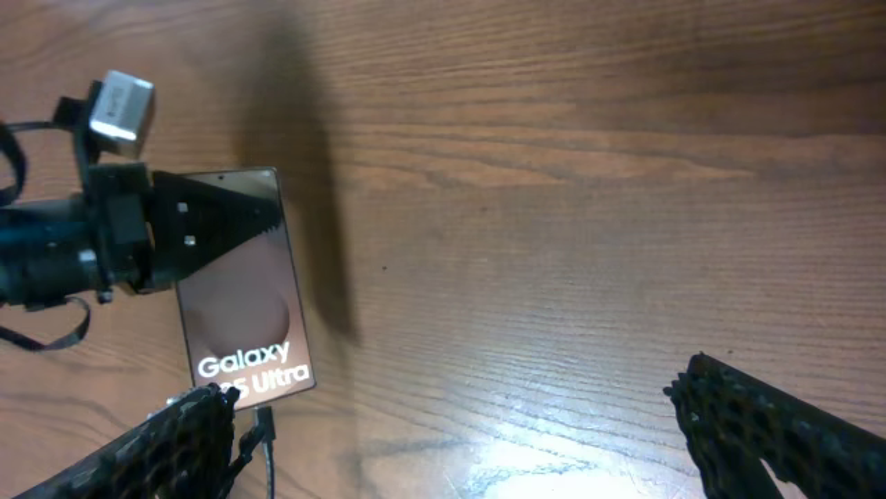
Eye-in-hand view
Measured left/right from the fingertips, the phone near (238, 295) sits 13.8cm to the left.
The range from the camera to the phone near (238, 295) is 30.6cm.
